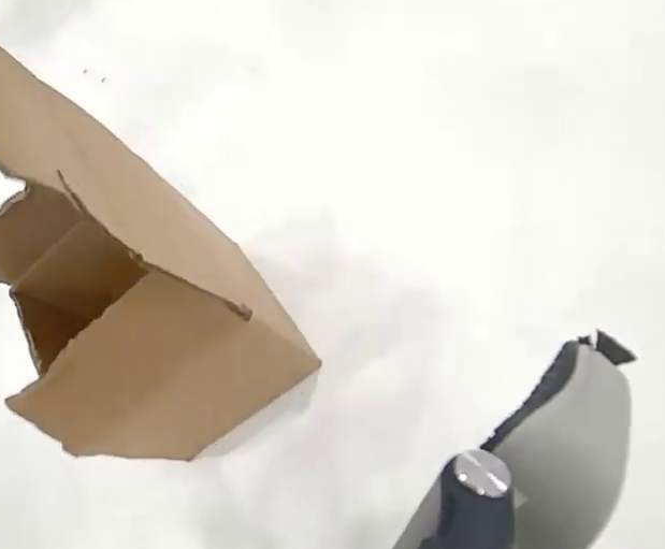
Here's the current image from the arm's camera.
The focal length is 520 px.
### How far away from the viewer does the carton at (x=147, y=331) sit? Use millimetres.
around 143mm

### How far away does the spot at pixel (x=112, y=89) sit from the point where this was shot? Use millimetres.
around 326mm

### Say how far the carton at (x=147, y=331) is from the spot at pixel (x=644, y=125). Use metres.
around 0.212m

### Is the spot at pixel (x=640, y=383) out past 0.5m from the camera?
nope

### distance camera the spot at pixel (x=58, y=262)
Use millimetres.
around 164mm

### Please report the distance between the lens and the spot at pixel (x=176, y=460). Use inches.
around 9.0in

